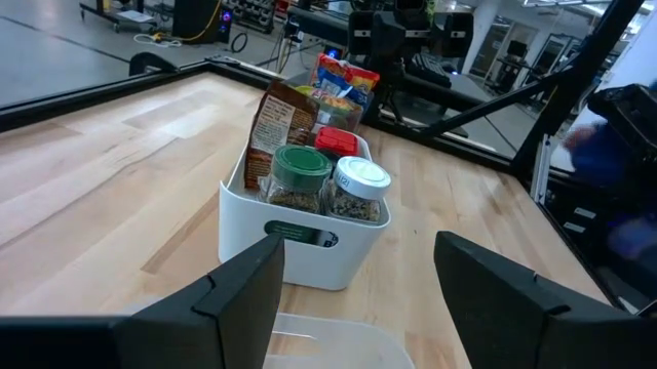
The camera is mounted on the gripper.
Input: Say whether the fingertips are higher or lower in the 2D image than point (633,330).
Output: Higher
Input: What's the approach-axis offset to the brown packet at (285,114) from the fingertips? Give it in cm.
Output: 28.5 centimetres
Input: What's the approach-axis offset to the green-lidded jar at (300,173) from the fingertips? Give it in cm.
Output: 12.0 centimetres
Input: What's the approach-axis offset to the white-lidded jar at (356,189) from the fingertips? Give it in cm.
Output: 13.4 centimetres
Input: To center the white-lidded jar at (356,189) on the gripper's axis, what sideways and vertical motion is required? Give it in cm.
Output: 0.8 centimetres to the right, 2.9 centimetres down
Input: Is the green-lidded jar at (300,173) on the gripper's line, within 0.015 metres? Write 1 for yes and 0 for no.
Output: 0
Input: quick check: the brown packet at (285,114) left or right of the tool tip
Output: Left
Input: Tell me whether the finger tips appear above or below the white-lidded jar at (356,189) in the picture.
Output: Below
